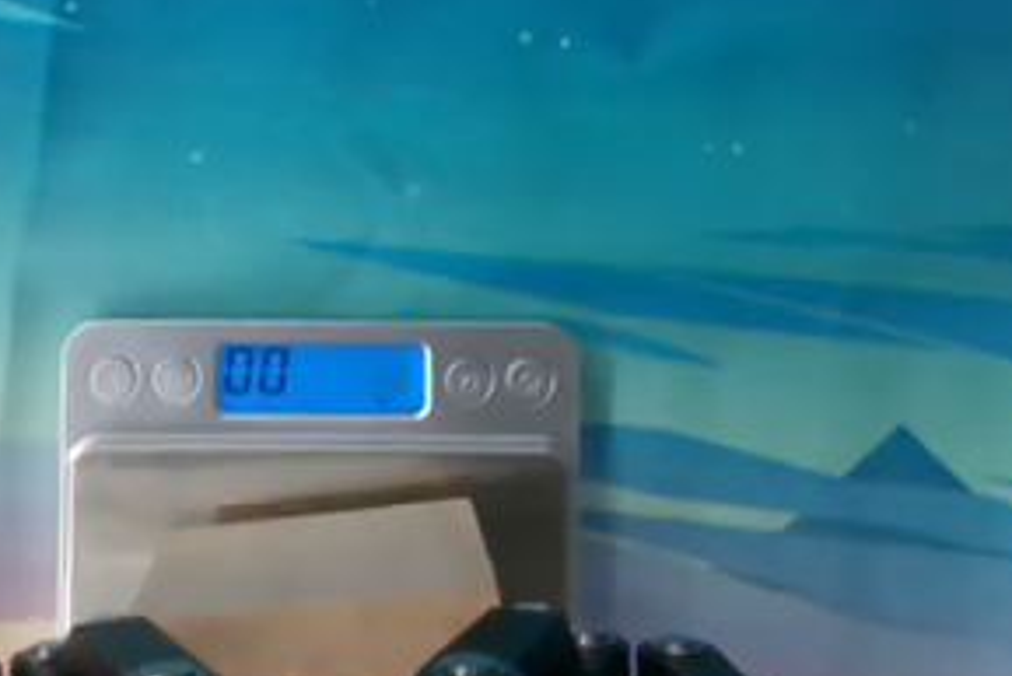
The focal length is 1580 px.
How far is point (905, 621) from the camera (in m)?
0.331
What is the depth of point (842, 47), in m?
0.331
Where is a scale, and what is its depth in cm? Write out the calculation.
Location: (239, 418)
Edge pixels: (64, 472), (576, 472)
Span in the image = 576 - 64 = 512 px
Actual span ~ 10.3 cm
Depth = focal length * actual span / span in the image = 1580 * 10.3 / 512 = 31.8 cm
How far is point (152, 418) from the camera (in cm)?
31.9
